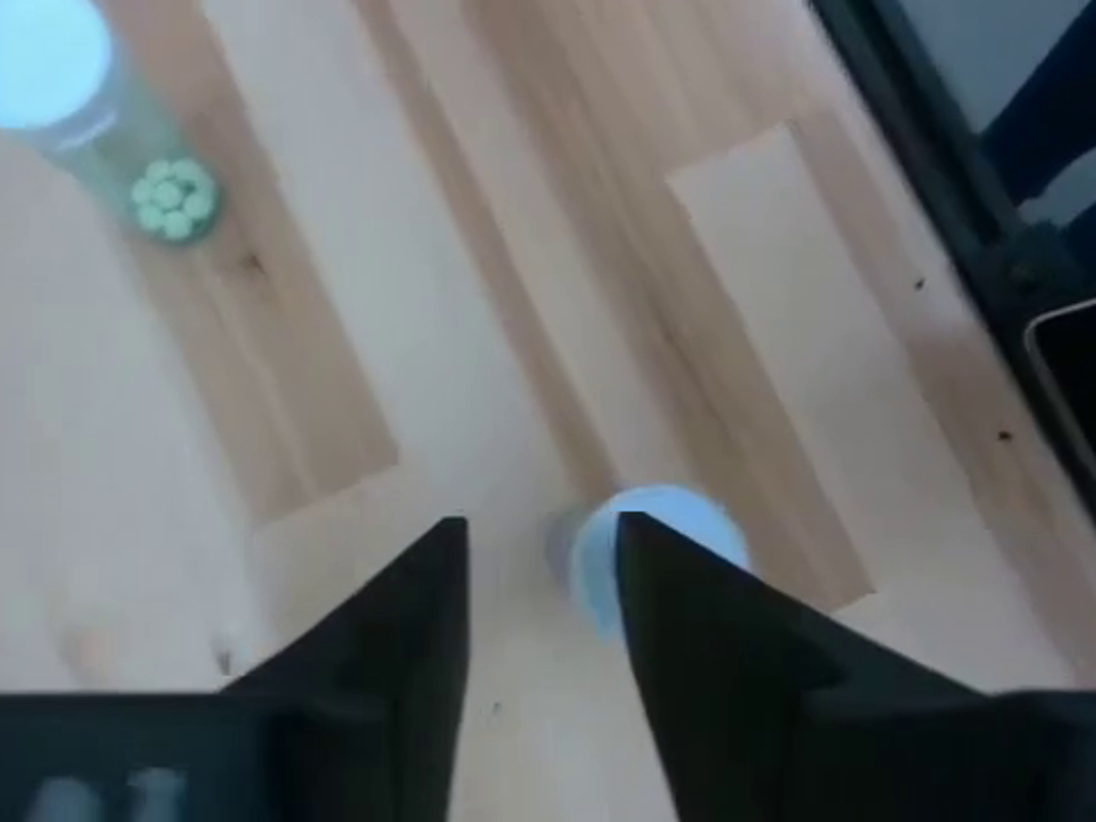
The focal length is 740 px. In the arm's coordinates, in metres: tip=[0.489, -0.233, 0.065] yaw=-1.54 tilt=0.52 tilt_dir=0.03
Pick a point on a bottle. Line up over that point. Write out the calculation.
Bottle: at (44, 81)
Going straight down, the gripper lands at: (514, 547)
Error right in the image ≈ -0.080 m
Error up in the image ≈ 0.075 m
Image right, in the arm's axes = (cos(yaw), sin(yaw)) = (cos(-1.54), sin(-1.54)) = (0.031, -1.000)
Image up, in the arm's axes = (-sin(yaw), cos(yaw)) = (1.000, 0.031)
Move = error right · image right + error up · image up = -0.080 · (0.031, -1.000) + 0.075 · (1.000, 0.031) = (0.073, 0.082) m
New position = tip + move = (0.489, -0.233) + (0.073, 0.082) = (0.562, -0.151) m
Distance to move = √(0.073² + 0.082²) = 0.110 m
Lined up before moving (within 0.02 m)? 0.110 ≥ 0.02, so no
